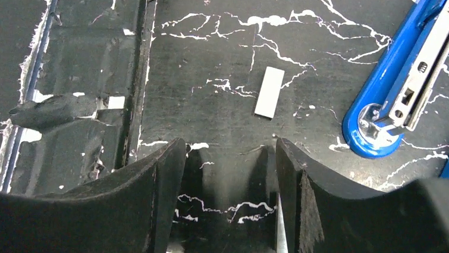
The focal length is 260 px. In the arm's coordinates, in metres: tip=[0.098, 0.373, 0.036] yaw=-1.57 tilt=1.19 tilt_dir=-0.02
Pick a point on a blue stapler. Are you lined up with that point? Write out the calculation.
Blue stapler: at (384, 112)
Going straight down, the gripper lands at: (228, 148)
Offset right in the picture ≈ 0.090 m
Offset up in the picture ≈ 0.016 m
Picture right, in the arm's axes = (cos(yaw), sin(yaw)) = (cos(-1.57), sin(-1.57)) = (0.001, -1.000)
Picture up, in the arm's axes = (-sin(yaw), cos(yaw)) = (1.000, 0.001)
Move = offset right * picture right + offset up * picture up = 0.090 * (0.001, -1.000) + 0.016 * (1.000, 0.001) = (0.016, -0.090) m
Goal = tip + move = (0.098, 0.373) + (0.016, -0.090) = (0.114, 0.283) m
Distance to move = sqrt(0.016^2 + (-0.090)^2) = 0.091 m
Lined up (within 0.02 m)? 0.091 >= 0.02, so no
